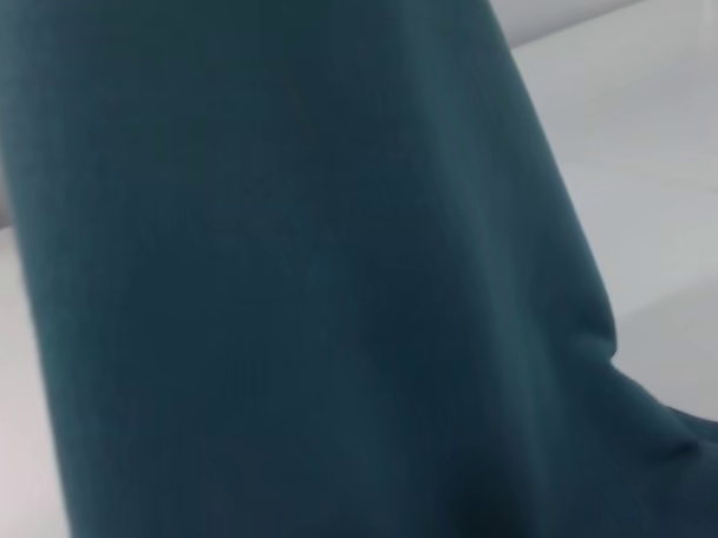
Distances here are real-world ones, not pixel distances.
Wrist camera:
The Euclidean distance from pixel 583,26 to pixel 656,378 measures seventy-three centimetres.
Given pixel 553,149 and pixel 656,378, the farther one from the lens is pixel 553,149.
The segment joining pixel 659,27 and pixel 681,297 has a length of fifty-nine centimetres.
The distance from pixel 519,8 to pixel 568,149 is forty-one centimetres.
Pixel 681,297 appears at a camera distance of thirty-three centimetres.
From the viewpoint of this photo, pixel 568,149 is fifty-three centimetres away.
